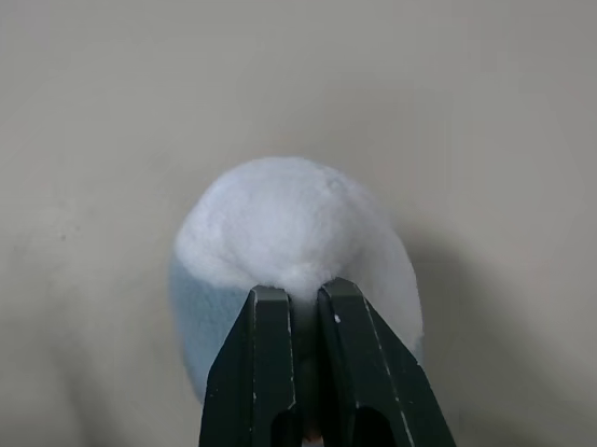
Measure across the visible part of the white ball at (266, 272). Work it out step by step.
Real size ≈ 6.4 cm
Endpoints: (171, 291), (403, 246)
Apparent size = √((403 - 171)² + (291 - 246)²) = 236 px
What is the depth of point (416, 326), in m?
0.112
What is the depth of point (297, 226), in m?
0.095
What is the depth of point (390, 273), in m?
0.109
